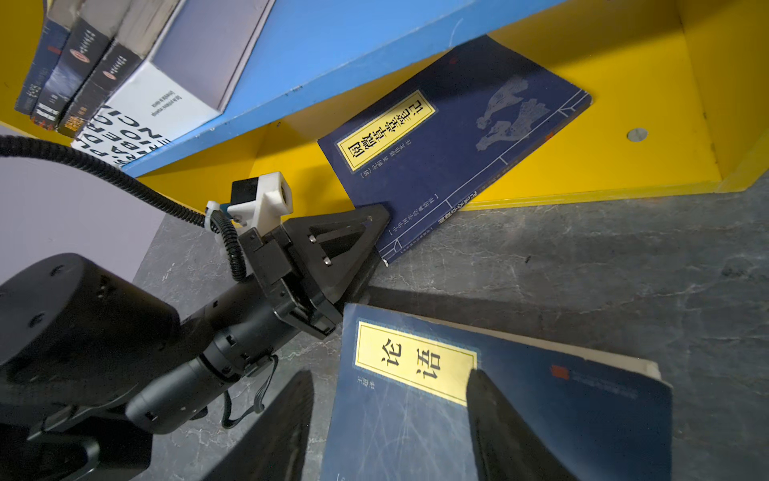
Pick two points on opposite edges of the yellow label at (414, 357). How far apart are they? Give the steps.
True span: about 3.1 cm
Edge pixels: (407, 384), (420, 337)
Span in the image = sqrt((420 - 407)^2 + (384 - 337)^2) = 49 px
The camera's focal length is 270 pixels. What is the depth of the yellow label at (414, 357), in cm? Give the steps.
Distance from the camera = focal length * true span / span in the image = 270 * 3.1 / 49 = 17.1 cm
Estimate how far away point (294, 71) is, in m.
0.151
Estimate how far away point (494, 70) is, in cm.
23.2
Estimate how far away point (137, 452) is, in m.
0.169
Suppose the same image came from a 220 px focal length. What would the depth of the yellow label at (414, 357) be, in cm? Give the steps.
Distance from the camera = focal length * true span / span in the image = 220 * 3.1 / 49 = 13.9 cm
